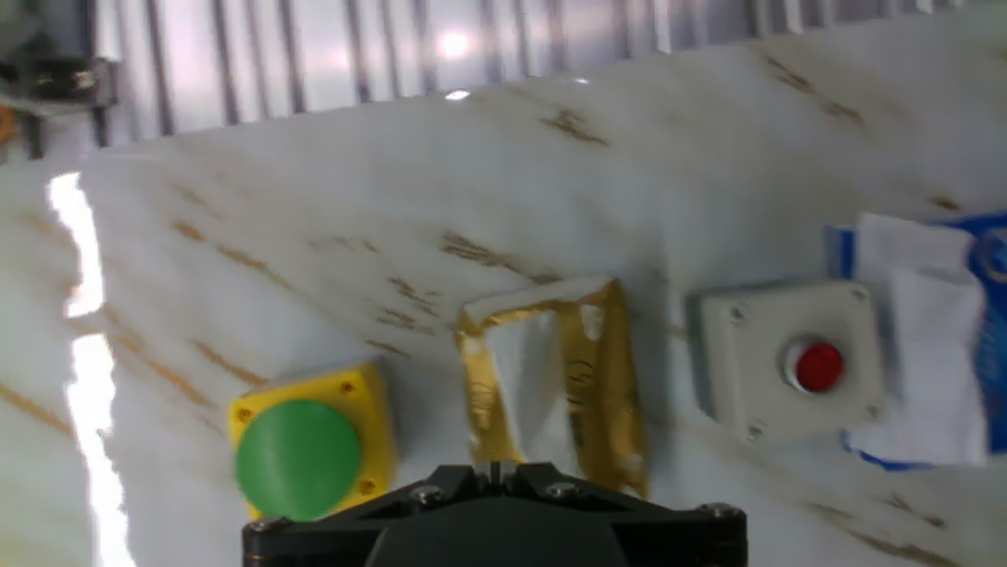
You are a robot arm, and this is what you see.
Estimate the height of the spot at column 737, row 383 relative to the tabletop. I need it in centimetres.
Its height is 8.2 cm.
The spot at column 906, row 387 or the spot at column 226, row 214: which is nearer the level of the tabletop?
It's the spot at column 226, row 214.
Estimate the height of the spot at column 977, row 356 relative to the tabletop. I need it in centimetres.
Its height is 6.1 cm.
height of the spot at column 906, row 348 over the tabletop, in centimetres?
Its height is 5.7 cm.
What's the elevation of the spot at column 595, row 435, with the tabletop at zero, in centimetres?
Its height is 5.4 cm.
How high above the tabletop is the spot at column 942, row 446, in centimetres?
Its height is 5.6 cm.
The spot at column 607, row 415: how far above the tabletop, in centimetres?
It's 4.3 cm up.
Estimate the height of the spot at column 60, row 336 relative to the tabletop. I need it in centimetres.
It's 0.0 cm up.
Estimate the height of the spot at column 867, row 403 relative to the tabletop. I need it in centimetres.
It's 8.2 cm up.
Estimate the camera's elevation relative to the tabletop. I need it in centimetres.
The camera is at 43.4 cm.
